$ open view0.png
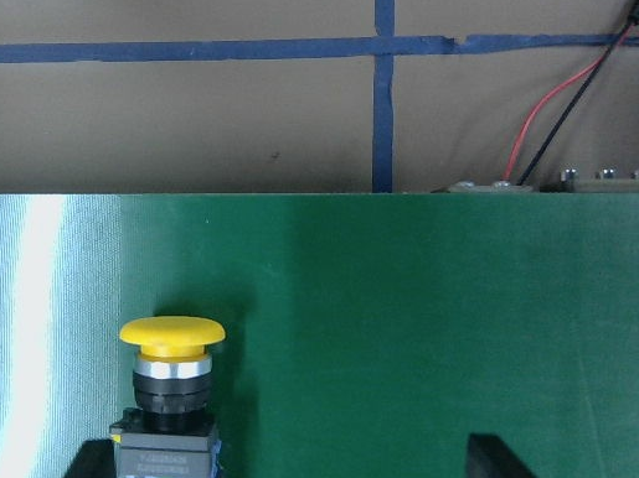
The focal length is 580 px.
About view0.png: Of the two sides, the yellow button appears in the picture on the left.
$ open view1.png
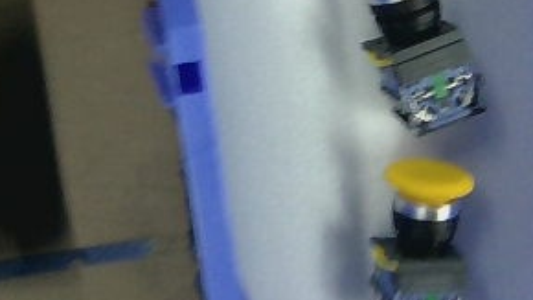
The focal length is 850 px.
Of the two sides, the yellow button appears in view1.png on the right.
